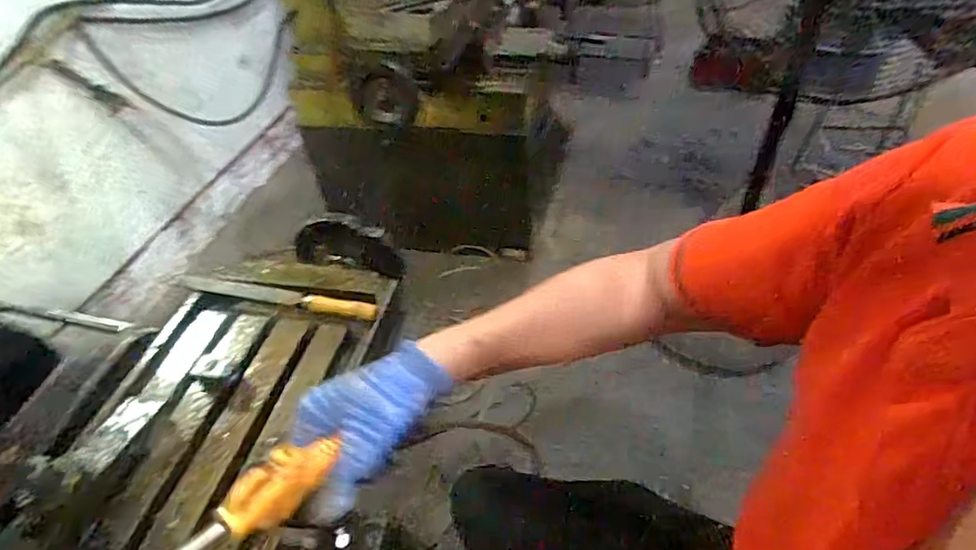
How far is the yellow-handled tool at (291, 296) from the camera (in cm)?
62.7
